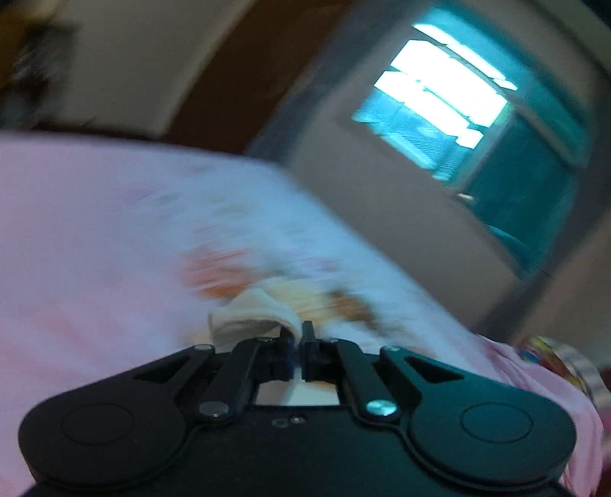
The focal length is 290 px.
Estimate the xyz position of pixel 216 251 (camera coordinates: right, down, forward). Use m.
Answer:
(-0.107, -0.010, 0.358)

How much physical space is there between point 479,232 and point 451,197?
0.924 feet

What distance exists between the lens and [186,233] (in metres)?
0.345

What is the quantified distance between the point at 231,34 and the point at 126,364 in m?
2.370

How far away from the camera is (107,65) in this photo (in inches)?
45.68

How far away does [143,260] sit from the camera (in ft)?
0.841

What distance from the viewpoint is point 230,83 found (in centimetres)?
172.0

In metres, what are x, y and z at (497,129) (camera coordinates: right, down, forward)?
(1.324, -0.870, 1.416)

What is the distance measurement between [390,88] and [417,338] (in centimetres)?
166.2

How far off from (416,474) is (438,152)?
6.199 feet

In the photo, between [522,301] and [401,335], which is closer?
[401,335]

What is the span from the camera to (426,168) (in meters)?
1.526

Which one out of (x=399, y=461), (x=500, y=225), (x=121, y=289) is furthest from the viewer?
(x=500, y=225)

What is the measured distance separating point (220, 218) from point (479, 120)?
73.50 inches

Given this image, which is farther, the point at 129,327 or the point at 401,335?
the point at 401,335

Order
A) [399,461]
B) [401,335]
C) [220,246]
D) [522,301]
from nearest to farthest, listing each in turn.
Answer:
1. [399,461]
2. [220,246]
3. [401,335]
4. [522,301]

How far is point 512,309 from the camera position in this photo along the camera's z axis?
4.495 ft

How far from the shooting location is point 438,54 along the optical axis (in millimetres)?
1397

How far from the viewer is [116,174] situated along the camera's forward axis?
33.5 cm

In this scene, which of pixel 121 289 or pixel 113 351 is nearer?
pixel 113 351

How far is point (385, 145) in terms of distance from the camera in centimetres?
155.7

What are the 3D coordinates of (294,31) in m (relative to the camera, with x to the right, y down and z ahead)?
(-0.032, -1.571, 1.508)

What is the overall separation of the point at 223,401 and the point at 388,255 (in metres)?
1.691
